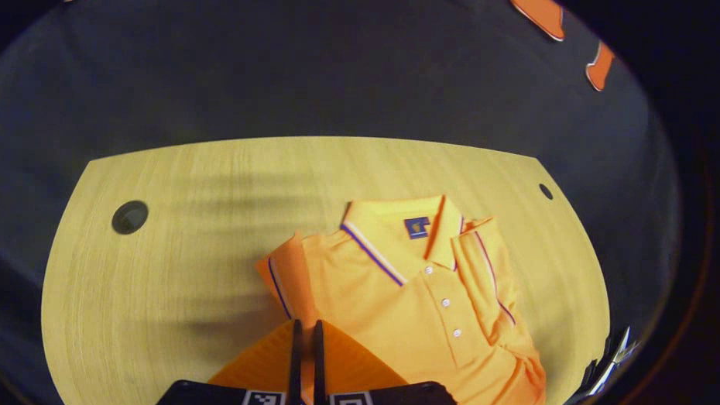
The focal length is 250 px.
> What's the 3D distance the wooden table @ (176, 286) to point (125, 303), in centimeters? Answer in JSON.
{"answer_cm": 7.7}
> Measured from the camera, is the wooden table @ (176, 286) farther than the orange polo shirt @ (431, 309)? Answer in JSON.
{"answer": false}
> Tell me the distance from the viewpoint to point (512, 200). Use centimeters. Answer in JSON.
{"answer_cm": 47.2}
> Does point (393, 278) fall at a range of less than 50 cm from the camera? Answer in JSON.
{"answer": true}
